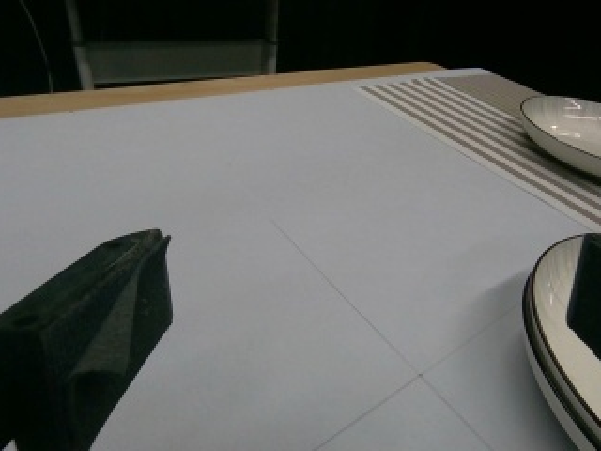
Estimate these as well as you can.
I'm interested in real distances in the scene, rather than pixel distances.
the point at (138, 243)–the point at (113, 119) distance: 13.1 inches.
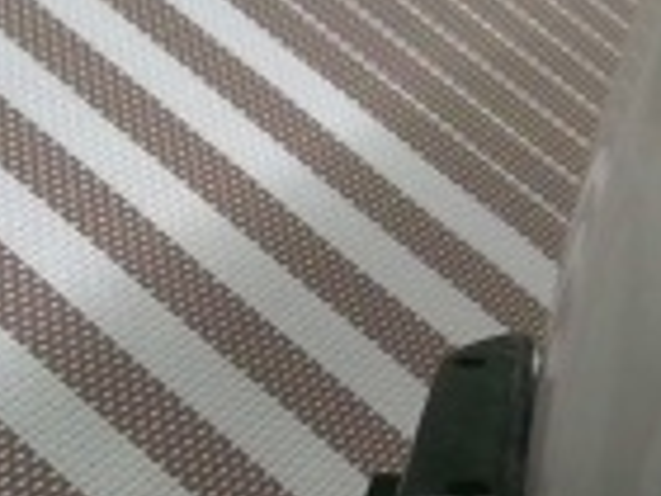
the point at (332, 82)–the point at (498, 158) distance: 1.5 inches.
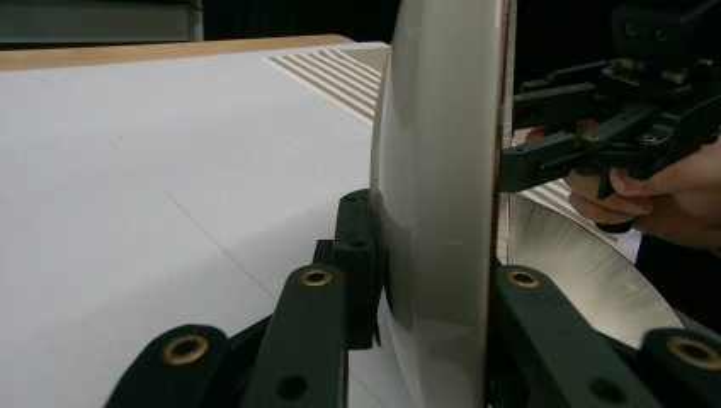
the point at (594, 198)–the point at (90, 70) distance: 17.7 inches.
